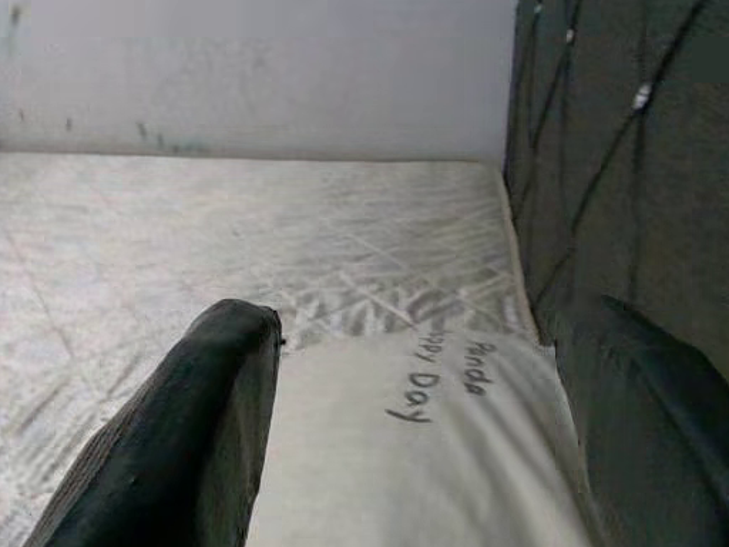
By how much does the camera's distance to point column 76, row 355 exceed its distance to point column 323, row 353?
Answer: 23.9 centimetres
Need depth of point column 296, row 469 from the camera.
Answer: 35.5 centimetres
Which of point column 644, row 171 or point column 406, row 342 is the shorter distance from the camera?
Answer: Point column 644, row 171
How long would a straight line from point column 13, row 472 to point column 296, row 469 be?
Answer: 37.6 centimetres
